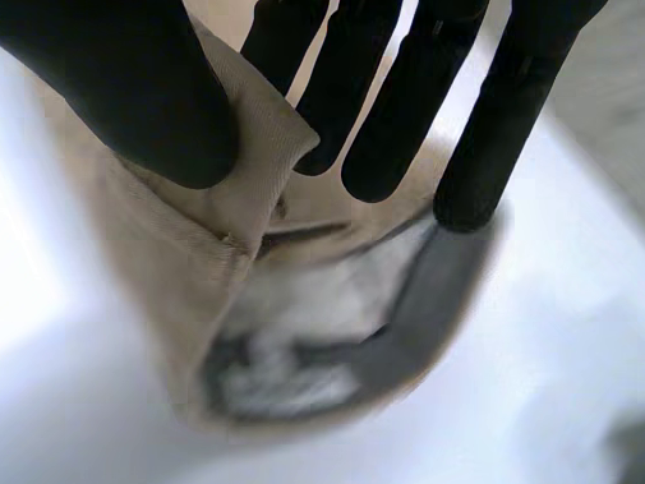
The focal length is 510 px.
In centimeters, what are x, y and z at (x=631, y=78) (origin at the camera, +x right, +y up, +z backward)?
(37.1, 19.7, -60.2)

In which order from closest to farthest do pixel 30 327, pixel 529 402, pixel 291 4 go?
1. pixel 291 4
2. pixel 30 327
3. pixel 529 402

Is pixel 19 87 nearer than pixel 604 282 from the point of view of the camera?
Yes

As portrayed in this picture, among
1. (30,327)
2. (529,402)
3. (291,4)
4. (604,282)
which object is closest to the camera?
(291,4)

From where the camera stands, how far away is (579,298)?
454mm

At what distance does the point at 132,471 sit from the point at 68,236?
10.3 centimetres

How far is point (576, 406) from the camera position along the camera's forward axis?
0.37 meters

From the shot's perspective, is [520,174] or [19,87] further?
[520,174]

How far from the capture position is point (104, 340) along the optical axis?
213 mm

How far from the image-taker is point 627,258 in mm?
568

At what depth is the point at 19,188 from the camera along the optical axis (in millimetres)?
221

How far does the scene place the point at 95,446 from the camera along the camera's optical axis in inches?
7.79

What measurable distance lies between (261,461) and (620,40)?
24.84 inches

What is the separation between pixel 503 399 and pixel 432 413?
0.210ft

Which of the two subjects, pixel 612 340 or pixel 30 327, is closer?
pixel 30 327

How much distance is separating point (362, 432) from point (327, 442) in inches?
0.87

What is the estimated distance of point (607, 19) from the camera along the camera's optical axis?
23.60 inches

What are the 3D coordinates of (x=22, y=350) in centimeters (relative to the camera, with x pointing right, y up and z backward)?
(-12.0, -4.3, -19.8)

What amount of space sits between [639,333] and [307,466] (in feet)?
1.27

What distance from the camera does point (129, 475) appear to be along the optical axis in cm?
20.0

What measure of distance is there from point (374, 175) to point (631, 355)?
0.42 metres

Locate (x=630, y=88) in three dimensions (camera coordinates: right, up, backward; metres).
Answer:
(0.371, 0.185, -0.605)

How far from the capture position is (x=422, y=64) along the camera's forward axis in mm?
127
